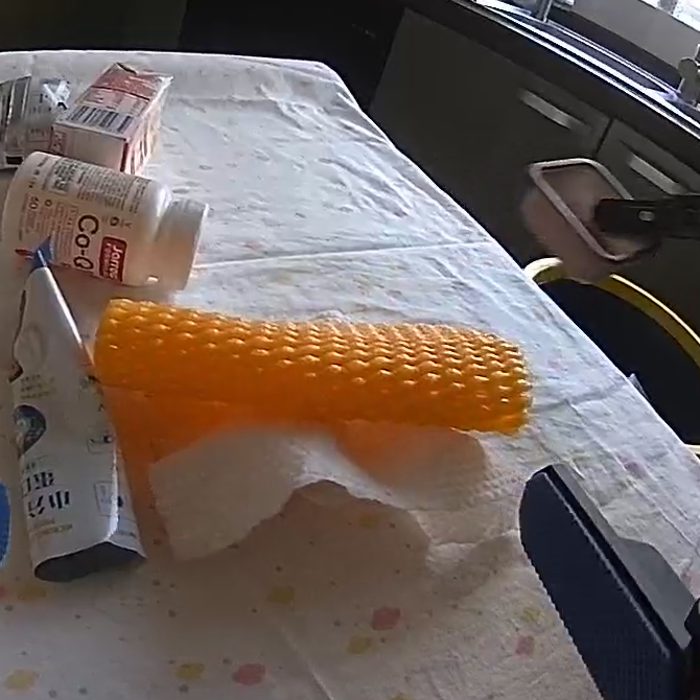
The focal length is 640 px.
Operator: Which side edge of the image, left or right, would the white pill bottle located at (101, 232) reach if pushed sideways along the longest route out?
Robot: right
Operator: If someone looks at this photo as it is, which side, right or left, should they search for the white pill bottle located at (101, 232)?
Robot: left
